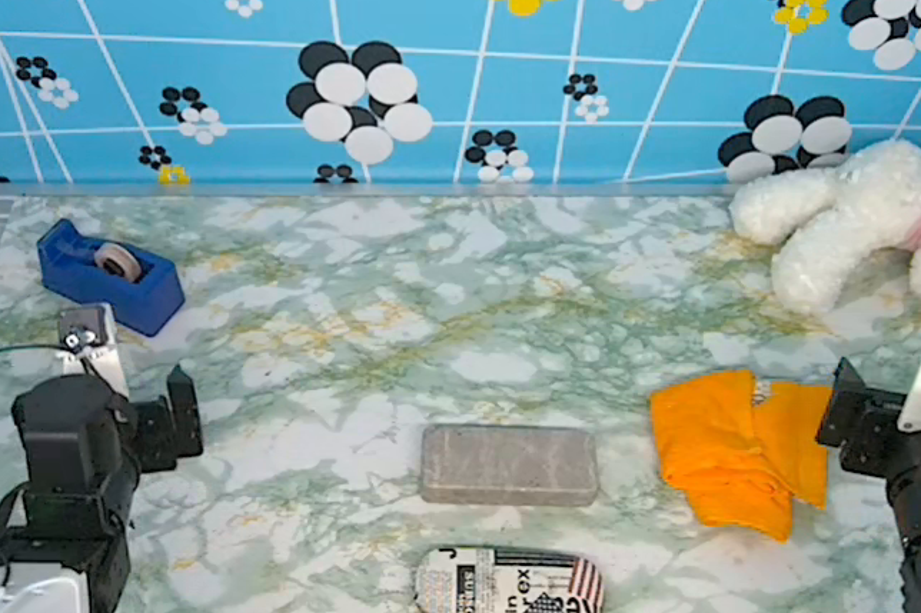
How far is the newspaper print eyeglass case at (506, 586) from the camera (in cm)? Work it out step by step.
Actual size ≈ 15.6 cm
Edge pixels: (413, 577), (598, 595)
Size in pixels = √((598 − 413)² + (595 − 577)²) = 186 px
Focal length ≈ 1050 px
Depth = focal length × actual size ÷ size in pixels = 1050 × 15.6 ÷ 186 = 88.1 cm
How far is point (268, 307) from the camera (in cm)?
112.2
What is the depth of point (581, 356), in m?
1.08
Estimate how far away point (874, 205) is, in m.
1.09
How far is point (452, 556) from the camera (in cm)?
90.4
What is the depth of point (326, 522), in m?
0.97
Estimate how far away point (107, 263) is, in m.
1.07
